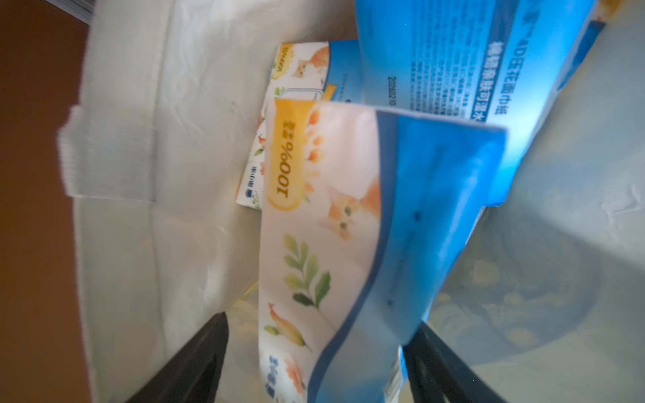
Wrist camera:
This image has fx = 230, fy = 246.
Point (166, 381) is at a depth of 6.2cm.
Along the camera's viewing axis, point (532, 297) is 19.5cm out.
The range from the camera to point (558, 25) is 8.2cm.
When point (298, 59) and point (522, 28) are compared by distance to the camera, the closer is point (522, 28).
Seen from the camera, point (556, 29) lies at a depth of 8.3cm.
